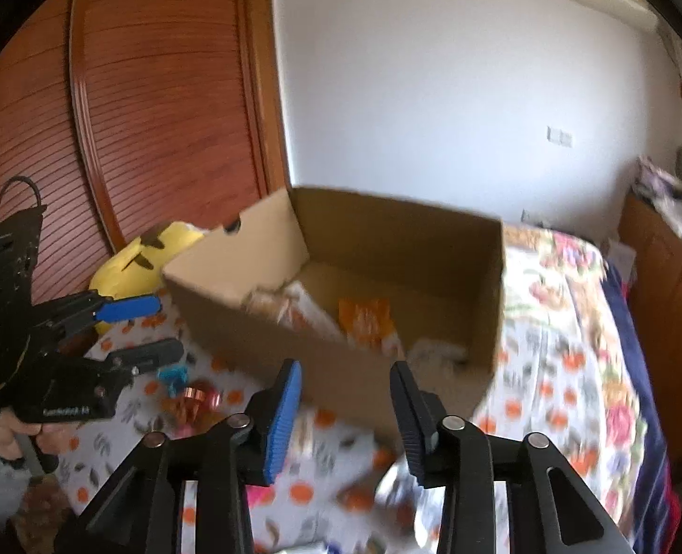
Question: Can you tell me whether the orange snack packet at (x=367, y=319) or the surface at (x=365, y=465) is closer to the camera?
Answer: The surface at (x=365, y=465) is the nearer one.

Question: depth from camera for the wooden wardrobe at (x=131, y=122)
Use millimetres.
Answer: Estimated at 577 mm.

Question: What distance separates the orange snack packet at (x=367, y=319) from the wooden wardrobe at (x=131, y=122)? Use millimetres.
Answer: Somewhere around 836 mm.

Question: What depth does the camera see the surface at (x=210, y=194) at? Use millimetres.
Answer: The surface at (x=210, y=194) sits about 944 mm away.

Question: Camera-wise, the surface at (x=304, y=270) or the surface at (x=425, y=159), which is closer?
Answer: The surface at (x=304, y=270) is nearer.

